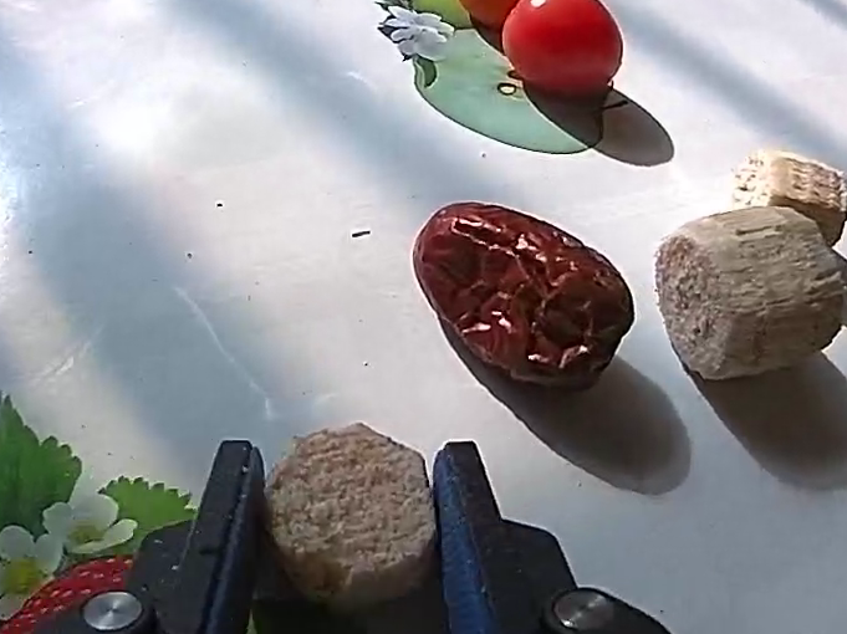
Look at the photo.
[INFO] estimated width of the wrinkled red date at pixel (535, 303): 1.1 inches
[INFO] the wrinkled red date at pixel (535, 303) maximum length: 1.7 inches
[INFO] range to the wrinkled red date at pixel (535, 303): 5.1 inches
